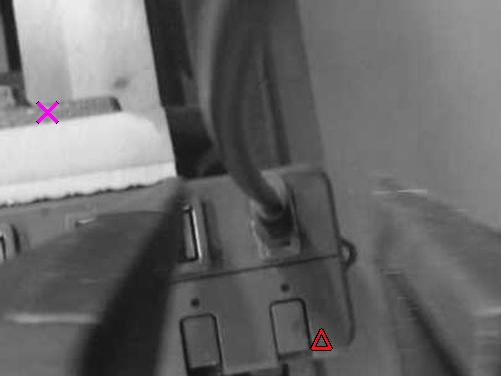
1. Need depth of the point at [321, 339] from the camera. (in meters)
0.186 metres
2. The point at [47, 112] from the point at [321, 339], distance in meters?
0.082 metres
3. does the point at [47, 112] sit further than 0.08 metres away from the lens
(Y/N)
Y
